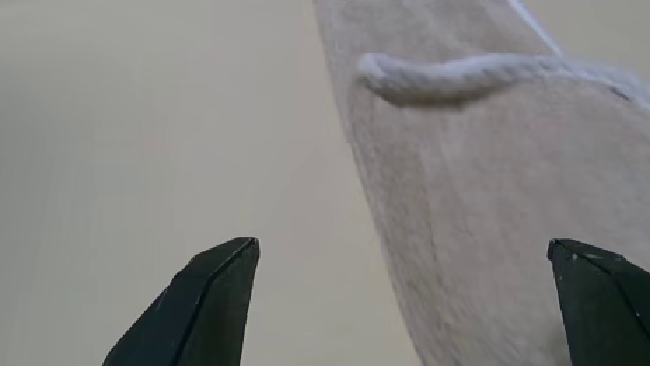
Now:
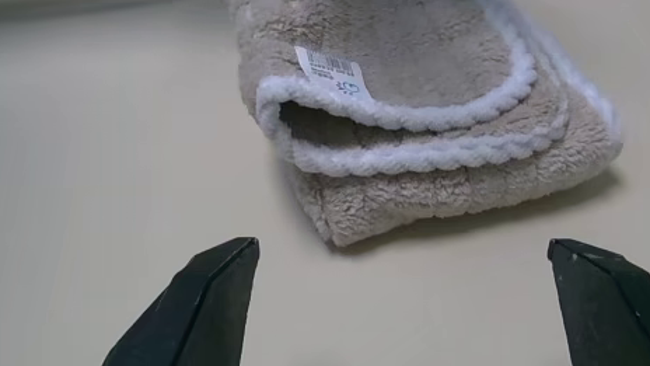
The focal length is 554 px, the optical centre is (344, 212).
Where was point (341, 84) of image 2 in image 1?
moved
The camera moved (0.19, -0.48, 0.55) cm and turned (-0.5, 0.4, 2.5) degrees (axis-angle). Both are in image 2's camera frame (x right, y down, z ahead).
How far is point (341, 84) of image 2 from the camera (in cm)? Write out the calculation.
In image 1: it moved, so can't triangulate
Depth ≈ 19.2 cm
